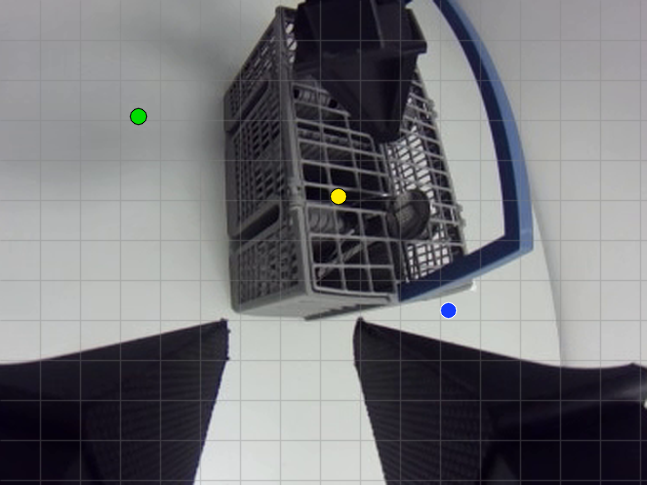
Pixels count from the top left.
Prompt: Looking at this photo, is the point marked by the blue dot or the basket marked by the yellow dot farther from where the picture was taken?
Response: point marked by the blue dot

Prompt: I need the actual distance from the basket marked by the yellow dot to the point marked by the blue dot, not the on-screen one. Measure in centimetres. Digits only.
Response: 26.9

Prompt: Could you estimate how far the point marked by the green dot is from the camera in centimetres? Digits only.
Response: 29.6

